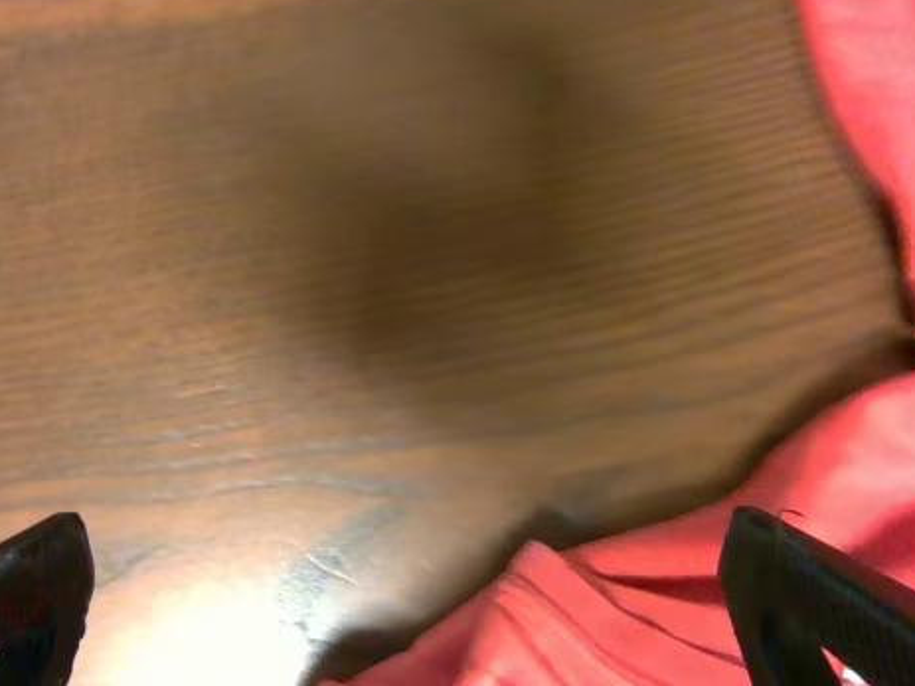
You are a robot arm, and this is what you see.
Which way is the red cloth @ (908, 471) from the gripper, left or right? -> right
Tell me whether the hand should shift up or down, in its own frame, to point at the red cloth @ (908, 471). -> down
